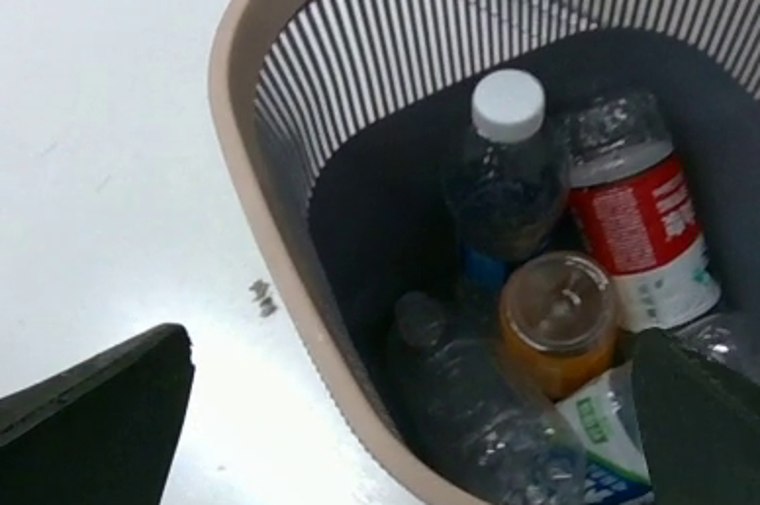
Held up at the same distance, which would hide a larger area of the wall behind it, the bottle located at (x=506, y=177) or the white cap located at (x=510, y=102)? the bottle
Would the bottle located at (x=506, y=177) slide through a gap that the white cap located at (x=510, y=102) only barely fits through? no
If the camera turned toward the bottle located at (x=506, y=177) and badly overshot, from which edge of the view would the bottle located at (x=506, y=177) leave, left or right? left
